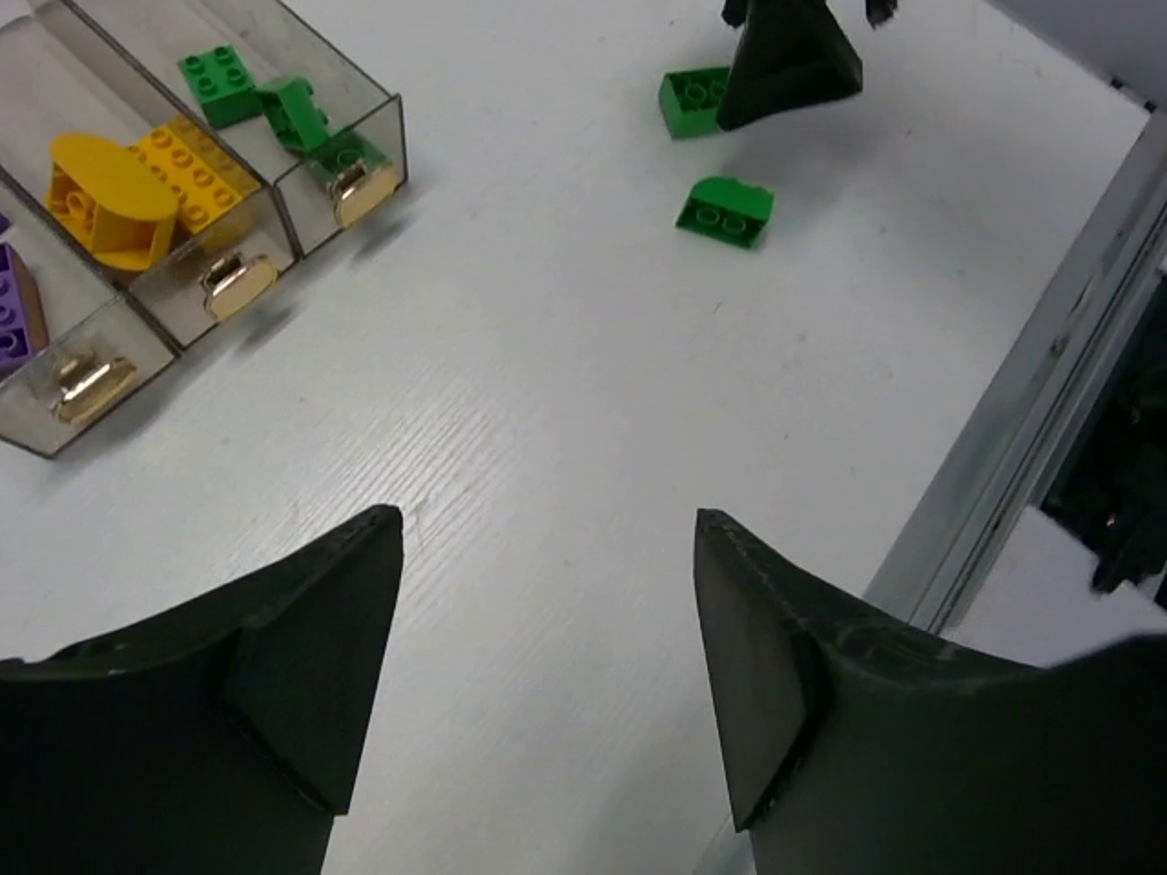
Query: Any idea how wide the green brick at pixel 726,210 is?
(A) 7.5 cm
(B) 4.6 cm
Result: (B) 4.6 cm
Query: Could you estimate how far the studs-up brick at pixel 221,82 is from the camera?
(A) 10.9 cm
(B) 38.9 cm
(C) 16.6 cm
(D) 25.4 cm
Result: (B) 38.9 cm
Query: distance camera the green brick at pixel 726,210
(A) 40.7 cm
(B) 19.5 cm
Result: (A) 40.7 cm
